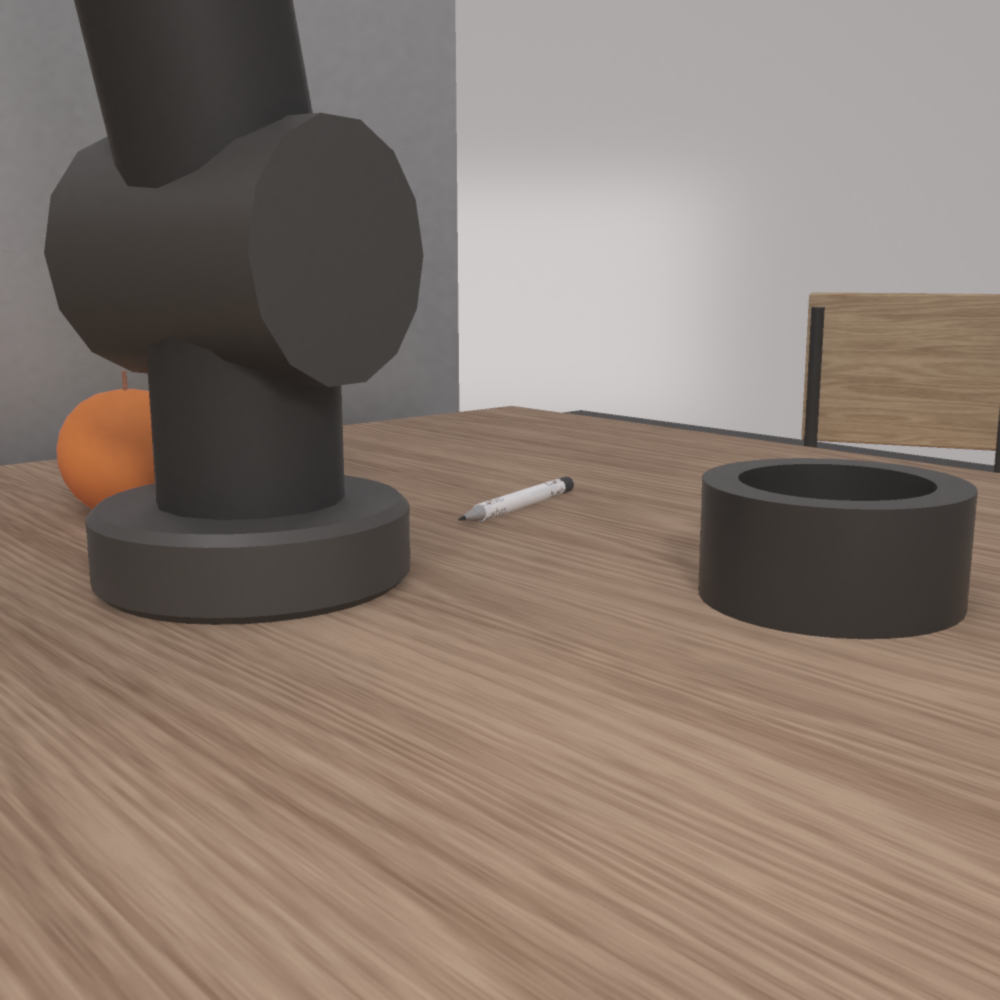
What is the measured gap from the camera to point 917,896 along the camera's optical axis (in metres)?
0.243

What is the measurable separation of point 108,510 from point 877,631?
0.303m

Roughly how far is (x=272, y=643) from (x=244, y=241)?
14.1cm

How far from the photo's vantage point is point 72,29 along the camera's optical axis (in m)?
0.828

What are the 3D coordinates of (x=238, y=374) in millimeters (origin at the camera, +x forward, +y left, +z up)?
(430, 100, 48)

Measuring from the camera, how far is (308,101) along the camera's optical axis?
1.437 feet

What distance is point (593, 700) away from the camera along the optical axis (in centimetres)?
35.2

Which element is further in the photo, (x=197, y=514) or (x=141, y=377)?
(x=141, y=377)

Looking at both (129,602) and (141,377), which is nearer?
(129,602)

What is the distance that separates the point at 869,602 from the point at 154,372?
285 millimetres

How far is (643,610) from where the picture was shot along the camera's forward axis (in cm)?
44.1

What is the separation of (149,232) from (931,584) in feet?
1.024

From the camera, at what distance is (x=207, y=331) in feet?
1.371

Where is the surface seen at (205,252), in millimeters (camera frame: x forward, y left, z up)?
(398, 104, 87)

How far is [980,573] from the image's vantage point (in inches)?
19.36

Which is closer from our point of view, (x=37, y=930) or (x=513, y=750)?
(x=37, y=930)

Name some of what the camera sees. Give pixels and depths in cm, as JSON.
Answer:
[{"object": "pen", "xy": [518, 499], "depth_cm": 61.3}]

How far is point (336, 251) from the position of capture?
1.395 ft
